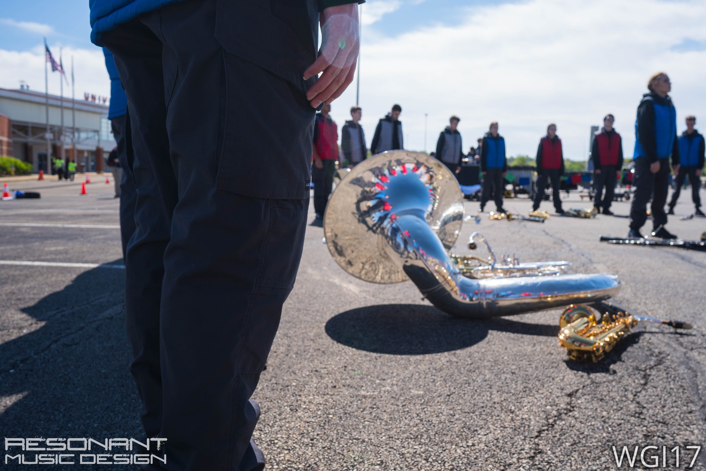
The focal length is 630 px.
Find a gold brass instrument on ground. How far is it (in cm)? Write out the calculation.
Position in the image: (599, 329)
Opposite edges: (559, 334), (690, 325)
Size in pixels = sqrt((690 - 559)^2 + (334 - 325)^2) = 131 px
True size ≈ 54.1 cm
Depth = focal length * true size / size in pixels = 630 * 54.1 / 131 = 260.2 cm
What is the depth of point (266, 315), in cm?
152.2
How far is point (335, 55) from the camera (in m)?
1.562
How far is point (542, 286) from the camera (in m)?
2.824
